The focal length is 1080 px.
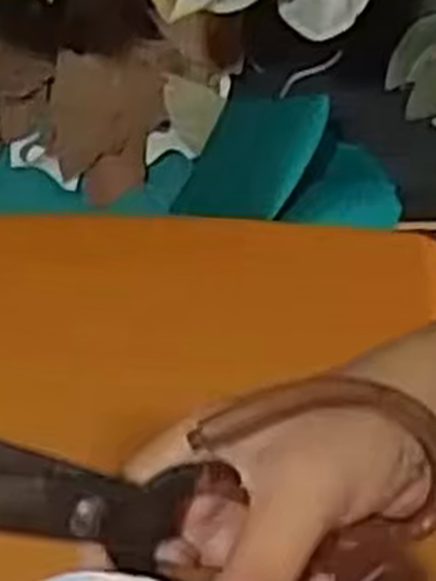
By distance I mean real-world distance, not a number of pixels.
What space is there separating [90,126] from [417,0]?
10.53 inches

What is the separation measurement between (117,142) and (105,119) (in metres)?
0.021

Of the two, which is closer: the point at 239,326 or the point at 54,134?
the point at 239,326

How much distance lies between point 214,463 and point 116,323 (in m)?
0.333

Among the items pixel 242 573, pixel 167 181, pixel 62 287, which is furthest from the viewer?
pixel 167 181

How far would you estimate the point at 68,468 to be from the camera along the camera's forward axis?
0.300m

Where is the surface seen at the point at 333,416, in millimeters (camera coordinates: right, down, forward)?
(33, 35, 309)

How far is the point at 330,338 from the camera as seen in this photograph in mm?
657

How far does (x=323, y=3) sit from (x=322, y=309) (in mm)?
182

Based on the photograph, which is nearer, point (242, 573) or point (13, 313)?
point (242, 573)

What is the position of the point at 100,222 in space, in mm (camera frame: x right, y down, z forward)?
(-72, -41, 661)

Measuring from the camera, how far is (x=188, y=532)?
1.108ft

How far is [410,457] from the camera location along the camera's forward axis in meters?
0.322

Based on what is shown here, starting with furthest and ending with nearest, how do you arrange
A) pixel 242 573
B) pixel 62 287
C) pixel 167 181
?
pixel 167 181 → pixel 62 287 → pixel 242 573

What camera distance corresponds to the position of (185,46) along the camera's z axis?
31.32 inches

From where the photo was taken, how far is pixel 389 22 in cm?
79.7

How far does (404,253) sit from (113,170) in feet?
0.886

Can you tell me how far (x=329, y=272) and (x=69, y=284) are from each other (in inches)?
6.05

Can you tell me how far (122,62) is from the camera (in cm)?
81.8

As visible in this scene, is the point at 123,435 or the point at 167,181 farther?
the point at 167,181

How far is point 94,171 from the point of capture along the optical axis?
2.728ft

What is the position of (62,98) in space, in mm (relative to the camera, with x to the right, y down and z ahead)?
(-121, -149, 836)

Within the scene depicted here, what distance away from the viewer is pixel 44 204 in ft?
2.633
